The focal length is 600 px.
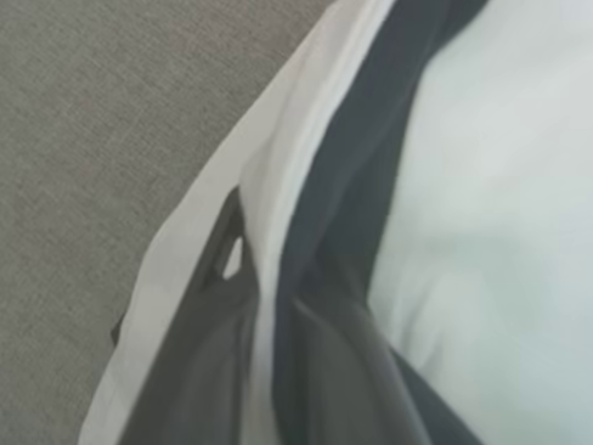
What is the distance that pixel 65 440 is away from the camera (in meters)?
0.202

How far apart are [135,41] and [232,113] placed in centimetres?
5.2

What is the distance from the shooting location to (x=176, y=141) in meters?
0.211

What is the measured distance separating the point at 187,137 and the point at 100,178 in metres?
0.036

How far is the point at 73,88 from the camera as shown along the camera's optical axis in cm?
22.2

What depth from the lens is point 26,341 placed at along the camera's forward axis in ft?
0.685

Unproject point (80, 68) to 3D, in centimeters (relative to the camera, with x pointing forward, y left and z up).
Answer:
(22.4, 8.4, 6.0)

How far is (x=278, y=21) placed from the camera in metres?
0.218

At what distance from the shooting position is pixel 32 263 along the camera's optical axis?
214 millimetres

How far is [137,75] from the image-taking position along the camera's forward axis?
0.720ft

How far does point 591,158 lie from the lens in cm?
19.4

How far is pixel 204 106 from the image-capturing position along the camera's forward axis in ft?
0.698

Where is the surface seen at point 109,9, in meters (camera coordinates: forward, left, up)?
(0.228, 0.075, 0.086)

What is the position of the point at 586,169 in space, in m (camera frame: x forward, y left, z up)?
(0.194, -0.090, 0.017)
